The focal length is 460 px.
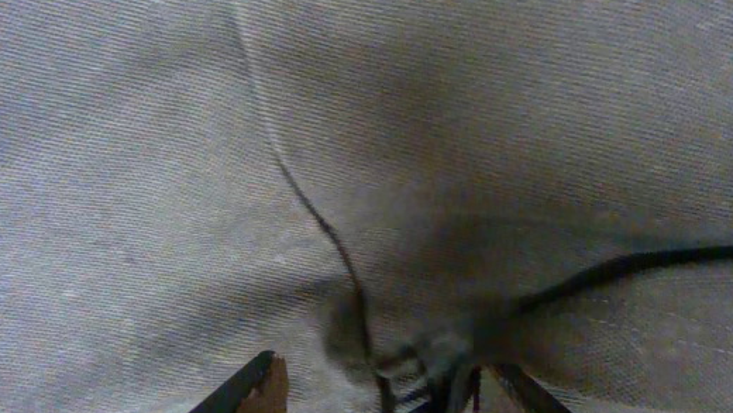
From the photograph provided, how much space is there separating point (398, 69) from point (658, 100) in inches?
2.17

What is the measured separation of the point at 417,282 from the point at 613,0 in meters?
0.072

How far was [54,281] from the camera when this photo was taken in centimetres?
12.5

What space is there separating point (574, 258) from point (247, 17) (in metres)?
0.090

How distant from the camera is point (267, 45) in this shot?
0.104m

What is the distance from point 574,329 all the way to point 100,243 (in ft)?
0.384

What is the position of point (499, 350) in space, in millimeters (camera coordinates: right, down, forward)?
(30, 32, 101)

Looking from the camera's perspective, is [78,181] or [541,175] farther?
[78,181]

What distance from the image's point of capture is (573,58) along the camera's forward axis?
3.76 inches

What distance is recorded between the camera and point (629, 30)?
0.093 meters

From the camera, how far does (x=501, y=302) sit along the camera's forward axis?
0.100 meters

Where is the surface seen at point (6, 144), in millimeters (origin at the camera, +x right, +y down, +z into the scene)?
(-92, -16, 118)

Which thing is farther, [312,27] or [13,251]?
[13,251]

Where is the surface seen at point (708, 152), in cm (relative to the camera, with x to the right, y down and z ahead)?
(7.0, -1.1, 9.1)

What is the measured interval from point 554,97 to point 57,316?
0.139 meters

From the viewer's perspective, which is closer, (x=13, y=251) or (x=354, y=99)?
(x=354, y=99)

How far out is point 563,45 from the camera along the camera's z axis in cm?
9.5

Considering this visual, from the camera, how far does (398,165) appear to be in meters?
0.102

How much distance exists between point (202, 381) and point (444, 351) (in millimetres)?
66

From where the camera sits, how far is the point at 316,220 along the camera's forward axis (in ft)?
0.353

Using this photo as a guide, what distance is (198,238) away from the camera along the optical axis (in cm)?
11.4
